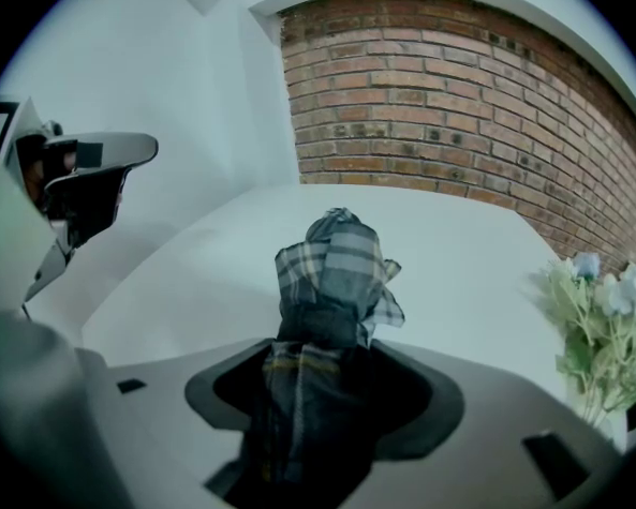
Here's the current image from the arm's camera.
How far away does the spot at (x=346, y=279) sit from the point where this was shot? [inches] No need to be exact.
4 inches
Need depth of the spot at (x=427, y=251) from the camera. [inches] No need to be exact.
7 inches
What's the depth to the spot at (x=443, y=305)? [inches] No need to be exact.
5 inches
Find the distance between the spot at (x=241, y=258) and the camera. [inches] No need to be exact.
8 inches
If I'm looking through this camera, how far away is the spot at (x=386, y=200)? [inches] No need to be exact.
12 inches
